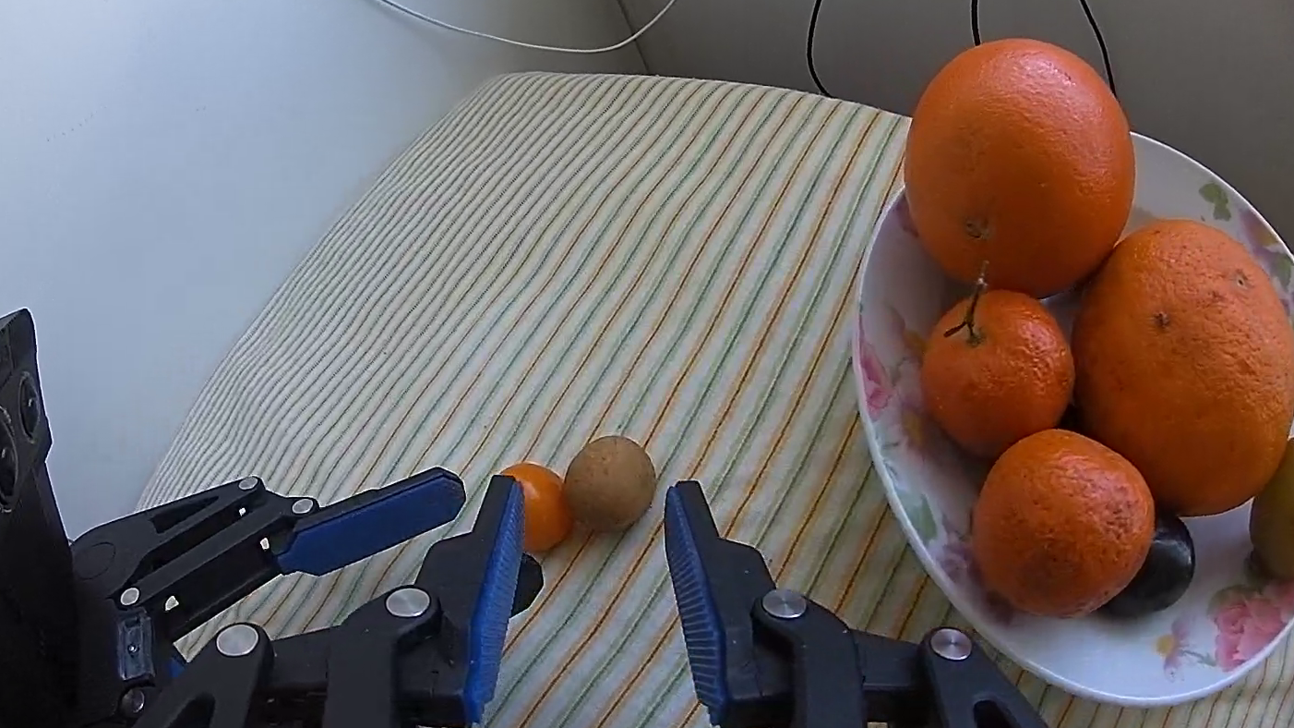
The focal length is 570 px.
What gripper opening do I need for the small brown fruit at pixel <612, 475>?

~2.5 centimetres

